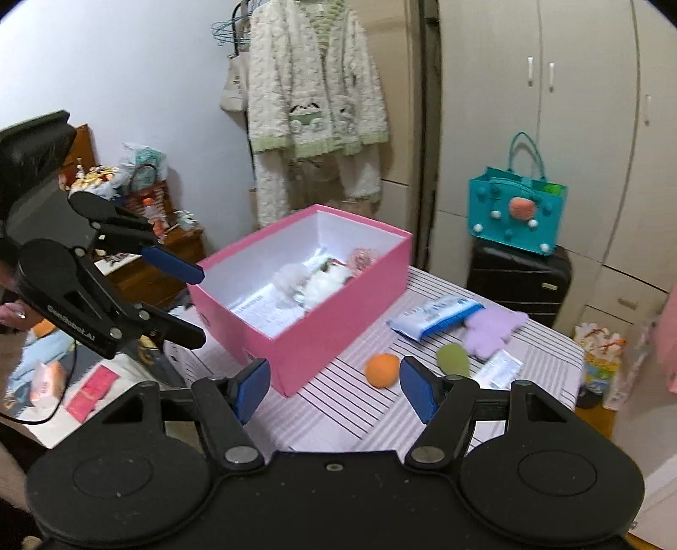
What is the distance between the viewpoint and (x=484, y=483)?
1.85 inches

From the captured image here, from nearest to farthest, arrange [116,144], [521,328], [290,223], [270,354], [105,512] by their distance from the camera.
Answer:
[105,512] < [270,354] < [521,328] < [290,223] < [116,144]

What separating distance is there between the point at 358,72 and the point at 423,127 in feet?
1.294

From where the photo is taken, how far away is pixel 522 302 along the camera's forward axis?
867 mm

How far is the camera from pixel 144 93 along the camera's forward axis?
3.155 ft

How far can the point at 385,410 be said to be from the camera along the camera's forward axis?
345 mm

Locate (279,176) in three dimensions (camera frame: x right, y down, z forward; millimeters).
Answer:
(-189, -404, 1034)

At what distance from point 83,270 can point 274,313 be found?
0.348m

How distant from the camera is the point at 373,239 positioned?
509 mm

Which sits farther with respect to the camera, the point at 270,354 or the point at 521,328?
the point at 521,328

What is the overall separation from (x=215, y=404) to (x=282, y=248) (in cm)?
47.1

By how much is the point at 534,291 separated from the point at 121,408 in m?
1.016

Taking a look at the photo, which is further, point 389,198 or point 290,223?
point 389,198

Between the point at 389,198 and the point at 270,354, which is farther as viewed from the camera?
the point at 389,198

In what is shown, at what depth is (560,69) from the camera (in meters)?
0.577

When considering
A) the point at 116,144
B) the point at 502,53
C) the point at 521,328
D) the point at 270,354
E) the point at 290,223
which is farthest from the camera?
the point at 116,144

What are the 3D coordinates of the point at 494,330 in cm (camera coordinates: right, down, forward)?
(21.9, 5.1, 39.0)

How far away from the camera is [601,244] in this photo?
0.780 m

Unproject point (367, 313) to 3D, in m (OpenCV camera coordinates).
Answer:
(0.046, 0.028, 0.433)

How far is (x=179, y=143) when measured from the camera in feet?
3.943

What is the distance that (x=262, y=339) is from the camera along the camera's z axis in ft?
1.002

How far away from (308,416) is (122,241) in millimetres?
266

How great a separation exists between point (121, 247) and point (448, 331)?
41.7cm
